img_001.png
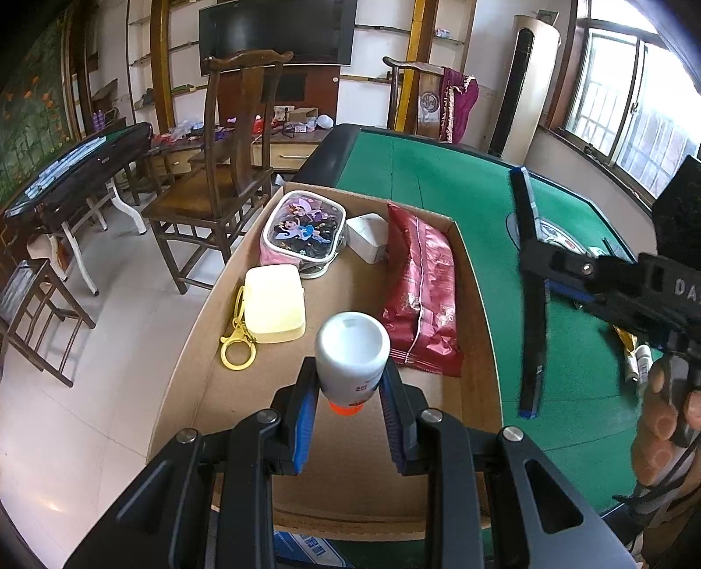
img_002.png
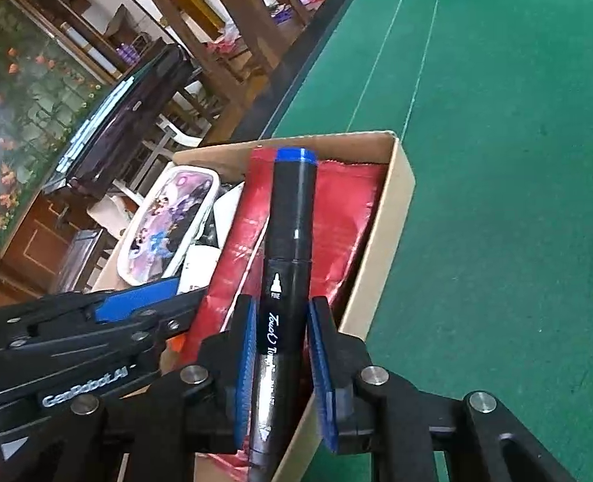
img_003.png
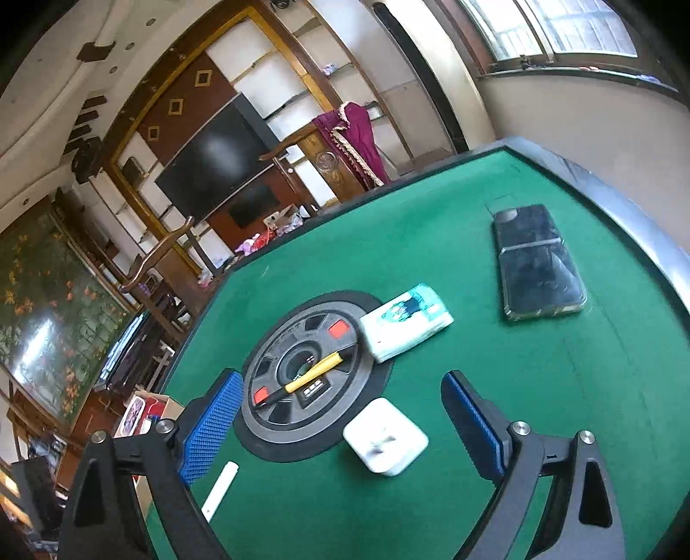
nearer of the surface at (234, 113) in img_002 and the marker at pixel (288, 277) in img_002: the marker at pixel (288, 277) in img_002
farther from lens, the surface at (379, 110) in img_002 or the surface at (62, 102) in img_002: the surface at (62, 102) in img_002
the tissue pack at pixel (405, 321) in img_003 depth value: 24.1 cm
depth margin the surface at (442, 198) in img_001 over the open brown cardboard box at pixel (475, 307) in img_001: 19.4 cm
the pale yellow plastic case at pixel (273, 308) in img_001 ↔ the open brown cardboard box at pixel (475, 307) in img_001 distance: 16.6 cm
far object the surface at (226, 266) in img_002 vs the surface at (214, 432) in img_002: the surface at (226, 266) in img_002
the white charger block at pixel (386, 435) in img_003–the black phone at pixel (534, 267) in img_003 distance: 20.7 cm
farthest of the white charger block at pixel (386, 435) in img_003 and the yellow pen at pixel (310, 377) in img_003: the yellow pen
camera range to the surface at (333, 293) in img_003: 38.2 cm
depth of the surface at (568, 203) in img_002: 12.7 cm
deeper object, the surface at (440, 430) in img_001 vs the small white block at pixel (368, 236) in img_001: the small white block at pixel (368, 236) in img_001
